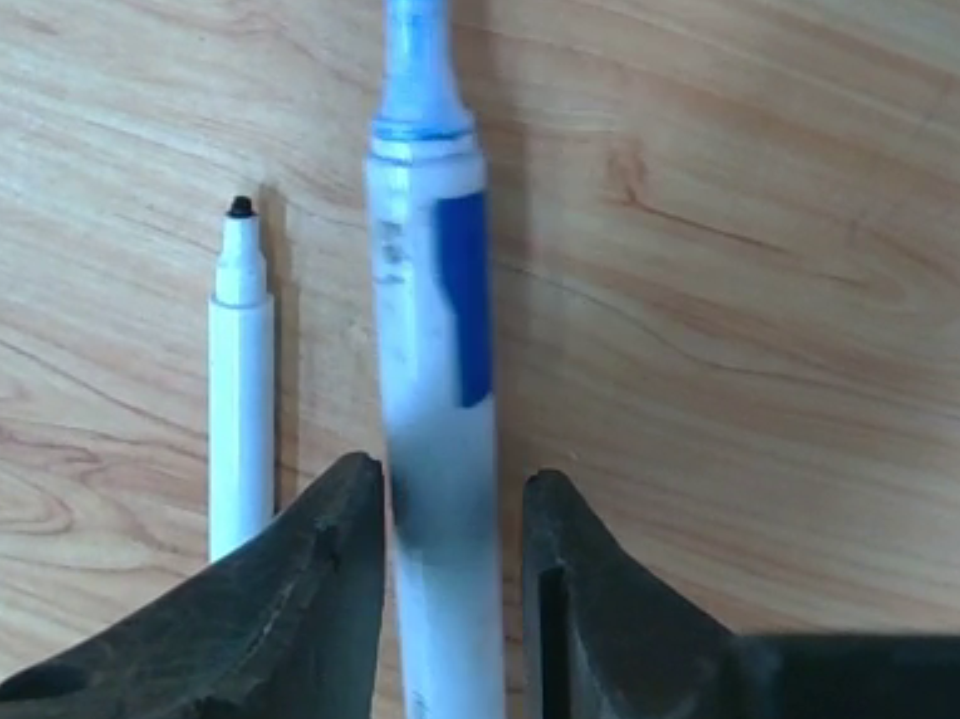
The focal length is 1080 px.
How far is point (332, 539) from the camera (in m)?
0.113
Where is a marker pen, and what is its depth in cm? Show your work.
Location: (425, 164)
Edge pixels: (382, 395), (490, 391)
Span in the image = √((490 − 382)² + (395 − 391)²) = 108 px
Actual span ≈ 1.4 cm
Distance = focal length × actual span / span in the image = 1080 × 1.4 / 108 = 14.0 cm
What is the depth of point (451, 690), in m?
0.155
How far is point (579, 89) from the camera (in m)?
0.134
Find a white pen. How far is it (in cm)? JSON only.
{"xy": [240, 310], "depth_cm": 14.9}
